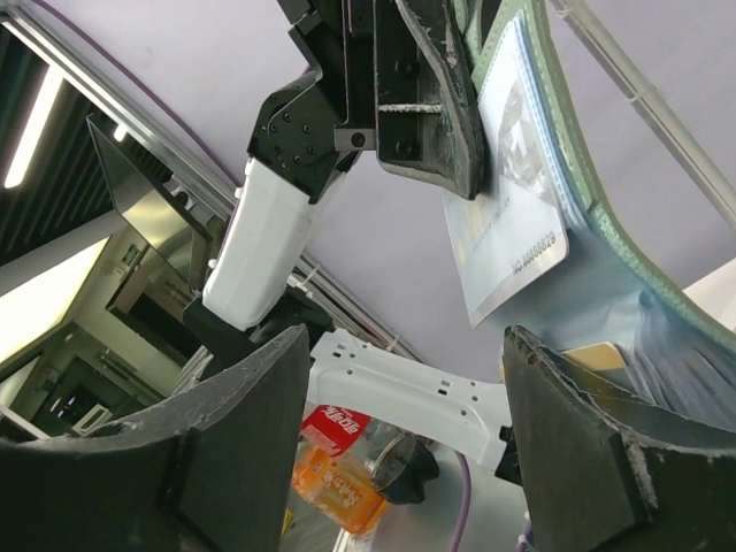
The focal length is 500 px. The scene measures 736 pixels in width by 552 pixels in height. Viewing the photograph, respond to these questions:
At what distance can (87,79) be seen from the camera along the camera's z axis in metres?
0.737

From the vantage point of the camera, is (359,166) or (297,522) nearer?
(359,166)

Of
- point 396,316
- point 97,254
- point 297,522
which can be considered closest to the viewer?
point 396,316

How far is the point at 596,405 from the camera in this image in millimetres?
83

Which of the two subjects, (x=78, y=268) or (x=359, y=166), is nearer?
(x=359, y=166)

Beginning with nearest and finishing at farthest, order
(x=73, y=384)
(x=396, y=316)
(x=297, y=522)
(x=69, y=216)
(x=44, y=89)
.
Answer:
1. (x=396, y=316)
2. (x=44, y=89)
3. (x=297, y=522)
4. (x=69, y=216)
5. (x=73, y=384)

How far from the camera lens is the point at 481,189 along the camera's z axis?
13.9 centimetres

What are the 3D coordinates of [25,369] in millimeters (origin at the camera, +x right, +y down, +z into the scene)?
(-3076, 849, 4735)

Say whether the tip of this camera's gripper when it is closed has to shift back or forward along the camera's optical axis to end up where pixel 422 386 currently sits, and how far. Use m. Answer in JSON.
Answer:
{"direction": "forward", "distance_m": 0.303}

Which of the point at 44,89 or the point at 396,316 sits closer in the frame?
the point at 396,316

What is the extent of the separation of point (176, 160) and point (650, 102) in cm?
63.6

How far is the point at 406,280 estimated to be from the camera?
0.773m

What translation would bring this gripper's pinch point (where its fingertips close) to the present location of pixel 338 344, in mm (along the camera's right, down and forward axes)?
(-38, 49, 333)

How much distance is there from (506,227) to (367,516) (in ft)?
2.607

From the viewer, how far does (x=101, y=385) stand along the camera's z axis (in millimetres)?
4897

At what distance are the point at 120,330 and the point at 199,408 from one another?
541.9cm

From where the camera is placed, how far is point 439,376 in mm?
460

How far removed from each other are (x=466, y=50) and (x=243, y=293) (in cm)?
31.9

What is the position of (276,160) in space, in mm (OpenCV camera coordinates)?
(-58, -75, 329)

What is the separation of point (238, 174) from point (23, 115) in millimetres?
2925

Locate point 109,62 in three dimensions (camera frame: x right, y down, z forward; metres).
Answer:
(-0.366, -0.305, 0.740)

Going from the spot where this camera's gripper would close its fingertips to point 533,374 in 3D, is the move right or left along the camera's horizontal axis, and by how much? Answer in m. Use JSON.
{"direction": "right", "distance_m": 0.026}

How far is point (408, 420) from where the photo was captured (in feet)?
1.483

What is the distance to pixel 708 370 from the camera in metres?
0.094

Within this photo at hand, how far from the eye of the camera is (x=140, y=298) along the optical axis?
5022 mm

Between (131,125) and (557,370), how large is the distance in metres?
0.791

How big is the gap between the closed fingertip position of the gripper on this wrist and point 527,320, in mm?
36
